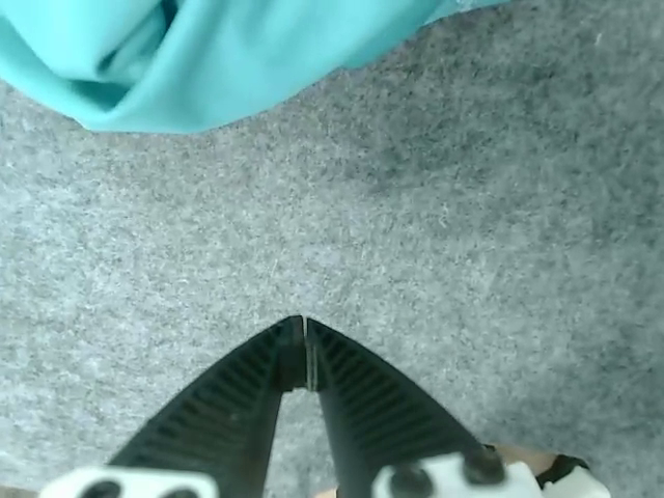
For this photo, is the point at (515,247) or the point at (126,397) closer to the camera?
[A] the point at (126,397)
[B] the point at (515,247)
[B]
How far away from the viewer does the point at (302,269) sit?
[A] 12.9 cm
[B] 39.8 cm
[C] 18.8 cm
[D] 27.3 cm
[C]
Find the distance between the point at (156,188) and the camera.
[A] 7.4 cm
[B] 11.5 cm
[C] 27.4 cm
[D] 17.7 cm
[D]
